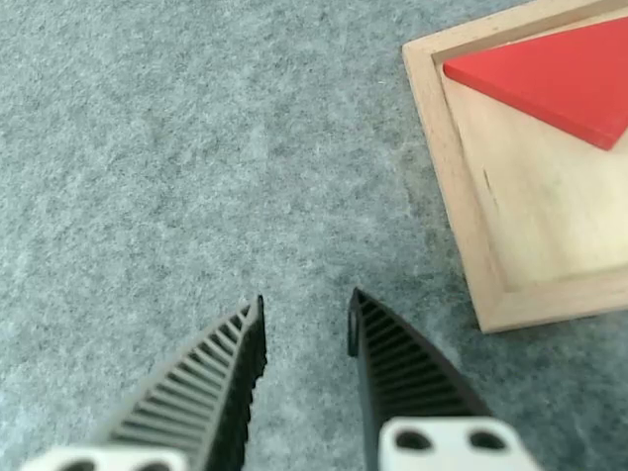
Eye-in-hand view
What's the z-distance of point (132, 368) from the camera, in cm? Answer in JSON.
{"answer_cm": 17.7}

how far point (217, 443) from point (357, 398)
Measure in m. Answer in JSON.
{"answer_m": 0.080}

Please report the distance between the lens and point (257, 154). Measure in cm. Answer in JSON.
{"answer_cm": 19.3}

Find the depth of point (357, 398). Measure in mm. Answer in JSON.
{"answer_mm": 148}

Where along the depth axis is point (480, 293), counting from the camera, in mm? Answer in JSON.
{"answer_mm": 143}

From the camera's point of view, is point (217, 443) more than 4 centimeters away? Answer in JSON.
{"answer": true}

